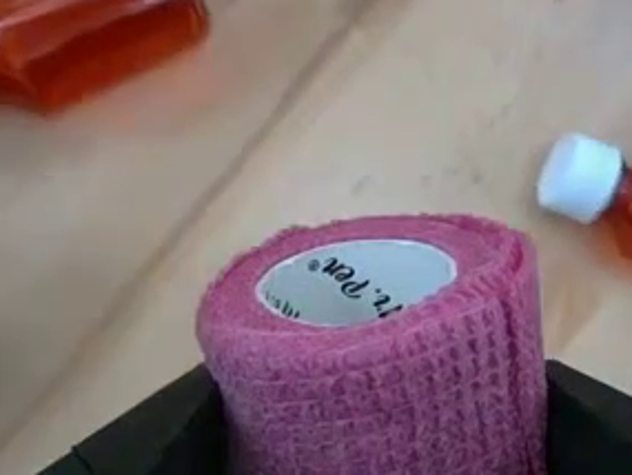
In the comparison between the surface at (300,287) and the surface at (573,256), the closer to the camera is the surface at (300,287).
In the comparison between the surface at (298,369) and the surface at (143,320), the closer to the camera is the surface at (298,369).
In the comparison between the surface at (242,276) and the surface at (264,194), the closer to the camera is the surface at (242,276).
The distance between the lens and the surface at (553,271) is 28.6 cm.
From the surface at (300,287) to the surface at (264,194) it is 16.9 cm.
